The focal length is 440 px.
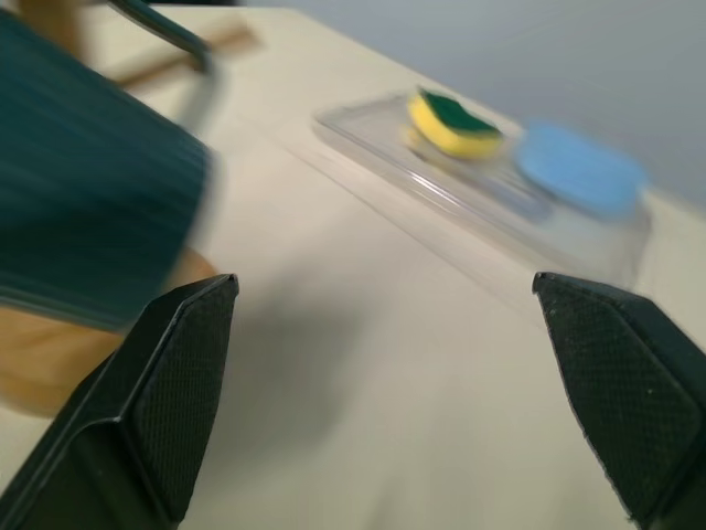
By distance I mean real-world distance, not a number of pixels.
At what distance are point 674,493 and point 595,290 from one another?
0.112ft

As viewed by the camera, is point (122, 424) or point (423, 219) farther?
point (423, 219)

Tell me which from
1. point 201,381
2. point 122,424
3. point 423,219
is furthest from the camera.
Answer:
point 423,219

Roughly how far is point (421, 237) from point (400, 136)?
16.9 cm

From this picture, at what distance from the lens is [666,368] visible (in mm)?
62

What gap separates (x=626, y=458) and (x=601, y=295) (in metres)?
0.027

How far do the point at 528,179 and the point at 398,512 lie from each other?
372mm

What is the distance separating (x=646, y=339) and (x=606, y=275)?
13.01 inches

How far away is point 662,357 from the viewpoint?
6.3 cm

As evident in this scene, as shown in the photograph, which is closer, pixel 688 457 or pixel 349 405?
pixel 688 457

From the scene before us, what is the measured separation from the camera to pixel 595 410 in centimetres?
7.9

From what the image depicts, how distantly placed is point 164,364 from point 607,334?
0.239ft

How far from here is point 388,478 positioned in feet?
0.643

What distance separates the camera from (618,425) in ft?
0.237

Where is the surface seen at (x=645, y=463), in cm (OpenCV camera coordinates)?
(4.6, 3.0, 6.6)

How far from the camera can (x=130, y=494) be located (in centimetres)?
6.0

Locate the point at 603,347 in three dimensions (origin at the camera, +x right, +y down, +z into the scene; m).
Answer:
(0.045, 0.015, 0.076)

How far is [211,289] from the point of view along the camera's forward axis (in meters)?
0.085

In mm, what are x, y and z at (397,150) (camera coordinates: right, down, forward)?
(51, -116, 445)

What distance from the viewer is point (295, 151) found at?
404 mm

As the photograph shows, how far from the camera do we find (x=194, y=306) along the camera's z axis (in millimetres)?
76

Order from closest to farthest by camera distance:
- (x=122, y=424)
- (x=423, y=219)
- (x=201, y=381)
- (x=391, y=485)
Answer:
(x=122, y=424)
(x=201, y=381)
(x=391, y=485)
(x=423, y=219)
